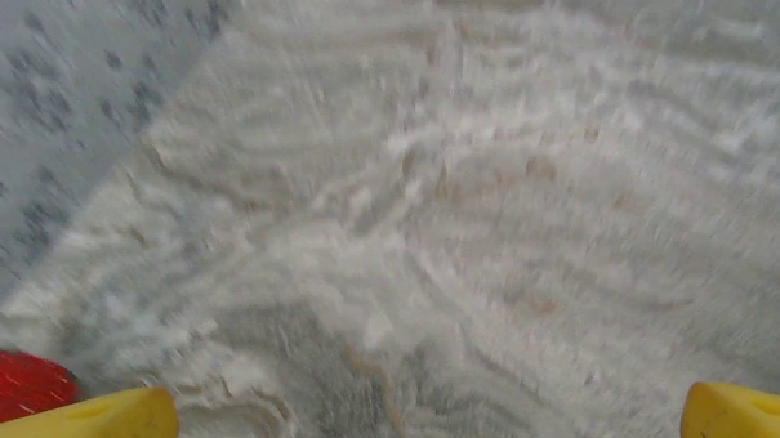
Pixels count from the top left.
The depth at the red cylinder at 23,383 is 17 cm.
The sideways correction needed to align the end effector with the red cylinder at 23,383 is 14 cm left.
